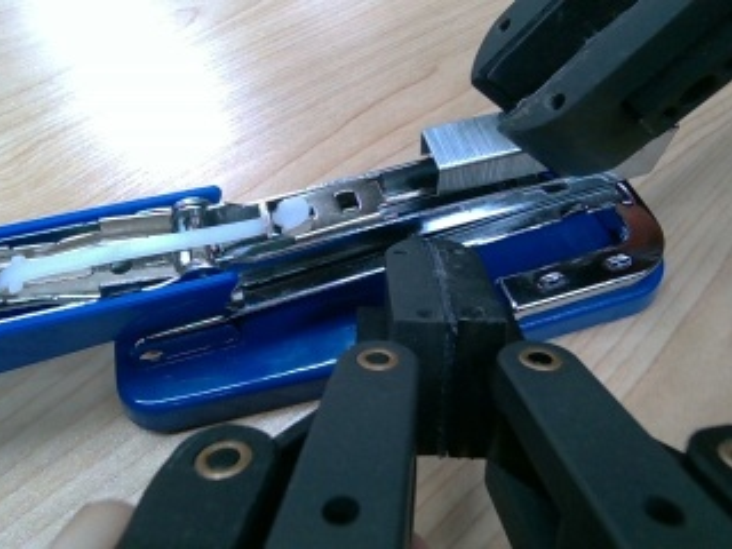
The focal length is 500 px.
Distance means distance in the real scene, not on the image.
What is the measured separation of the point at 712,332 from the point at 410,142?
0.10 metres

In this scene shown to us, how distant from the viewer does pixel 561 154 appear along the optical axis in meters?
0.09

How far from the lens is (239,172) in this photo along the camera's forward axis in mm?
153

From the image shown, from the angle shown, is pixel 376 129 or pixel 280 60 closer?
pixel 376 129

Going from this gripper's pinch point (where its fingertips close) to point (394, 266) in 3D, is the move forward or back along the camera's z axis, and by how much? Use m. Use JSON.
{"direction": "back", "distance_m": 0.030}

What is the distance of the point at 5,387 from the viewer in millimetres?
114

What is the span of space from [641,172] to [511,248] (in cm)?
3.8

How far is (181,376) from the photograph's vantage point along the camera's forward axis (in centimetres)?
10.5

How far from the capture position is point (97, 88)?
177mm

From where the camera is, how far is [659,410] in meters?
0.11

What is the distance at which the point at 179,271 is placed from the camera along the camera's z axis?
94 mm

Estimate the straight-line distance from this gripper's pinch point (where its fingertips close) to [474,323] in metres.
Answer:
0.04

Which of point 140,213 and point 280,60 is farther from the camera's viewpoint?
point 280,60

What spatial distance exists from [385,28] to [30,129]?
5.24 inches

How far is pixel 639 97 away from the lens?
0.08 metres

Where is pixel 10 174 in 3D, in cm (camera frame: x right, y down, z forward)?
(-10.8, -3.0, 15.3)

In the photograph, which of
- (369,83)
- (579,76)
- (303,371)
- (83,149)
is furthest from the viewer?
(369,83)

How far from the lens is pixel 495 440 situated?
7.0cm

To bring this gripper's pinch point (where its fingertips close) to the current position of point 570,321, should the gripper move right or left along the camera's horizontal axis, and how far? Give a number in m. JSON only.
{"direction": "right", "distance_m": 0.036}

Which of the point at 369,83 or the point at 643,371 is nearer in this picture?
the point at 643,371

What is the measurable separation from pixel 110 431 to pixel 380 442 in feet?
0.27

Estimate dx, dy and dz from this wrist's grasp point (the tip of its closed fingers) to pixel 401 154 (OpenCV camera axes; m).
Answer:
(-0.001, -0.040, 0.046)

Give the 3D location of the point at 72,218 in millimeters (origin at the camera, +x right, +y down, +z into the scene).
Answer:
(-58, -11, 99)

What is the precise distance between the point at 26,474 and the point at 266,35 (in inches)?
6.59

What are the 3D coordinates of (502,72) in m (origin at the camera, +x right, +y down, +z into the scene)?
(0.028, -0.041, 0.100)

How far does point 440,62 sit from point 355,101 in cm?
4.0

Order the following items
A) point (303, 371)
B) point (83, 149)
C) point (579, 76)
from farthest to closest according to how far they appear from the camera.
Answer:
1. point (83, 149)
2. point (303, 371)
3. point (579, 76)
